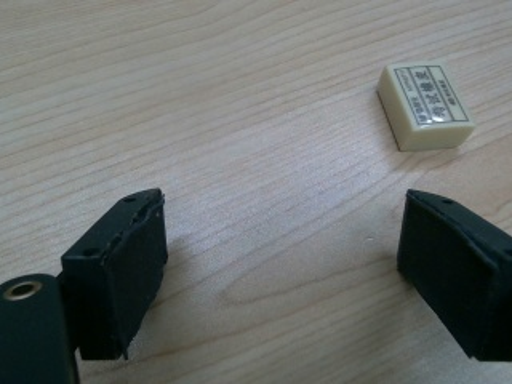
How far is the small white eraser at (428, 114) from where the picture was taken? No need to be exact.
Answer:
Around 12 cm.
